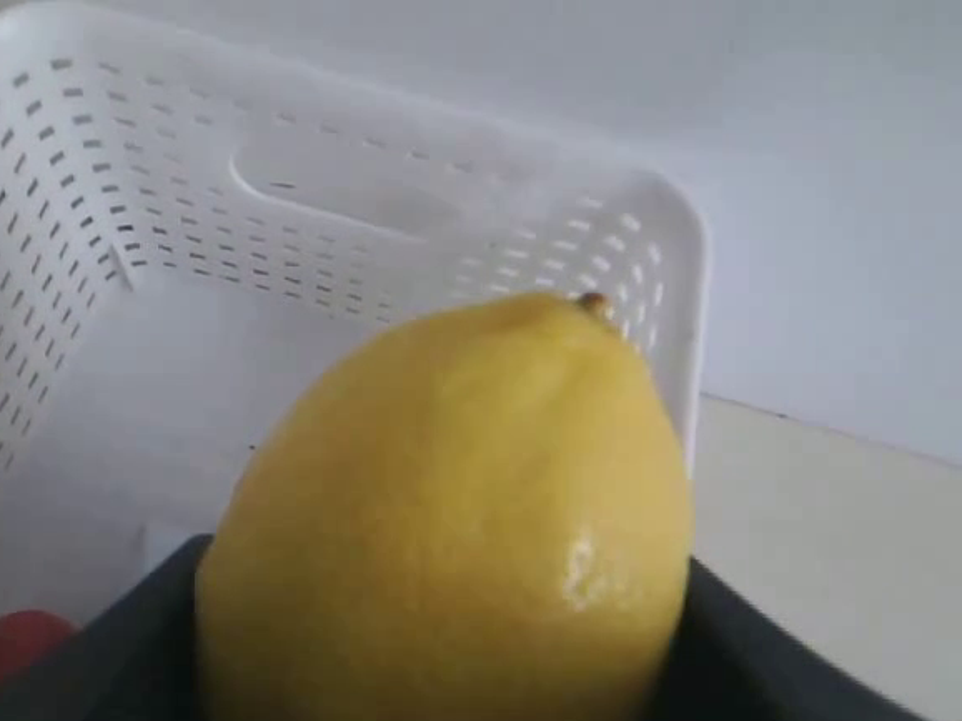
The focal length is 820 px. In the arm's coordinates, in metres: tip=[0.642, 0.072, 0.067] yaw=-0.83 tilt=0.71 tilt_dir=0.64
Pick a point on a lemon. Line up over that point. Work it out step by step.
Lemon: at (446, 551)
Spot straight below the gripper: (436, 599)
Error right in the image ~ -0.004 m
Error up in the image ~ 0.001 m
Image right, in the arm's axes = (cos(yaw), sin(yaw)) = (cos(-0.83), sin(-0.83)) = (0.675, -0.738)
Image up, in the arm's axes = (-sin(yaw), cos(yaw)) = (0.738, 0.675)
Move = error right * image right + error up * image up = -0.004 * (0.675, -0.738) + 0.001 * (0.738, 0.675) = (-0.002, 0.004) m
Target = tip + move = (0.642, 0.072) + (-0.002, 0.004) = (0.640, 0.076) m
Length of the move = sqrt((-0.002)**2 + 0.004**2) = 0.004 m
Lined up already (within 0.02 m)? 0.004 < 0.02, so yes
